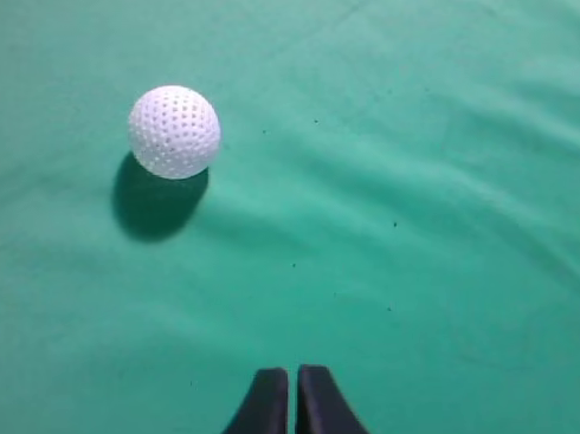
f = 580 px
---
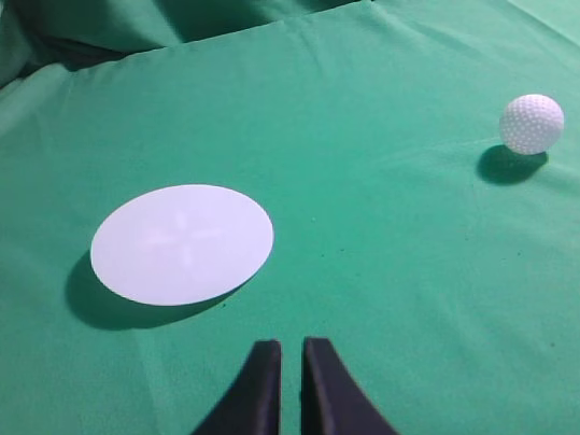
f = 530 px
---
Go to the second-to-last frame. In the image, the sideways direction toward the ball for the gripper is left.
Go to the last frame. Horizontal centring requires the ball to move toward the left.
